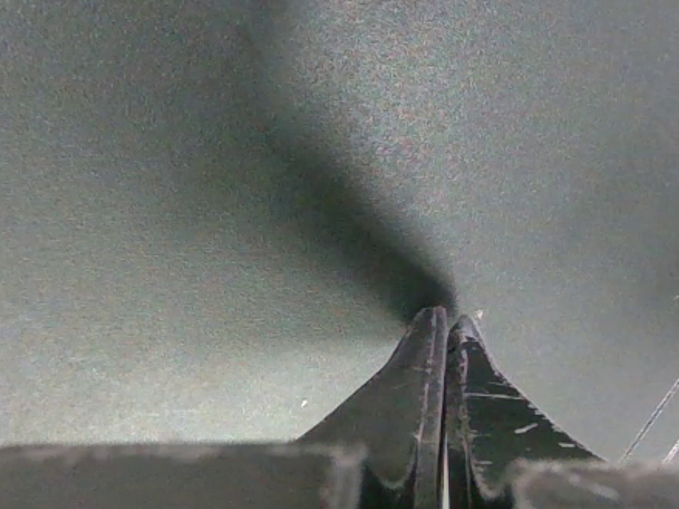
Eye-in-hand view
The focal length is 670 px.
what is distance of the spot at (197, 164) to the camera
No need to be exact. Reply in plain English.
Its depth is about 5 in.

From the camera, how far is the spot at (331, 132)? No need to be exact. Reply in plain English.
That's 5 in.

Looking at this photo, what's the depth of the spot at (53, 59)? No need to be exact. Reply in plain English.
The depth is 4 in.

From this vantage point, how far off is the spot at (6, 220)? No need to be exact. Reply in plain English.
Around 5 in.

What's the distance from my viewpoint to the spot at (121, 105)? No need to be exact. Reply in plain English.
Somewhere near 4 in.

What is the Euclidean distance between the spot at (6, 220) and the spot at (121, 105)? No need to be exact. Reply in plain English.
Best guess: 1 in.

